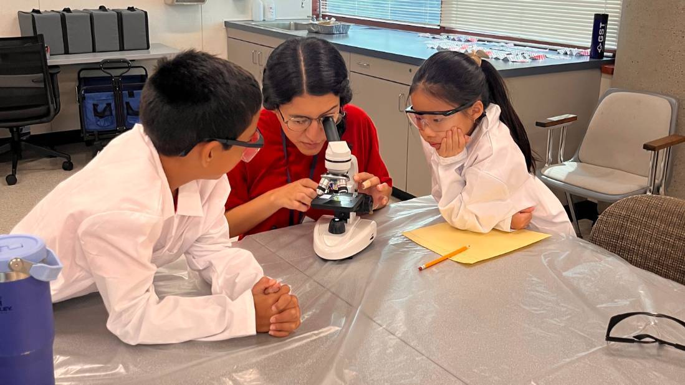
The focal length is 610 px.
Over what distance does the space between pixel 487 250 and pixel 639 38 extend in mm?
2152

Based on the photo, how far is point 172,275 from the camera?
53.6 inches

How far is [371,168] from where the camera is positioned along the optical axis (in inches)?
76.0

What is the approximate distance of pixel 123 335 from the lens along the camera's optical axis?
1076 millimetres

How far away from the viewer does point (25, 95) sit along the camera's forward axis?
4105mm

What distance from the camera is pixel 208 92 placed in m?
1.12

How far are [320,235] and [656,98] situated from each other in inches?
89.5

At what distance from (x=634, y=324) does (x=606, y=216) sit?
53 cm

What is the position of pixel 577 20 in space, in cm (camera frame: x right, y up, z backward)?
(138, 101, -358)

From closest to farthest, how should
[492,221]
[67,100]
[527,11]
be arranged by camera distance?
[492,221], [527,11], [67,100]

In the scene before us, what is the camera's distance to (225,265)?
1.30m

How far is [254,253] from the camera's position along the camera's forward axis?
4.92ft

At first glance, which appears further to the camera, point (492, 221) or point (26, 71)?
point (26, 71)

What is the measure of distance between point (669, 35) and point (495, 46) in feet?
3.71

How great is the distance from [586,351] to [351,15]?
185 inches

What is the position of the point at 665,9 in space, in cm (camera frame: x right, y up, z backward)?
(156, 88, -294)

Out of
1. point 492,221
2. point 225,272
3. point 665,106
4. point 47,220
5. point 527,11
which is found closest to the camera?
point 47,220

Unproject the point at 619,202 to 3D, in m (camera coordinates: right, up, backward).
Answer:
(0.77, -0.03, -1.69)

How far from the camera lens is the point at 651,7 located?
3.01m

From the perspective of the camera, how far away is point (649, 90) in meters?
3.11

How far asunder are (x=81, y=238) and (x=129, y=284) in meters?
0.11

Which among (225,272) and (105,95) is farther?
(105,95)
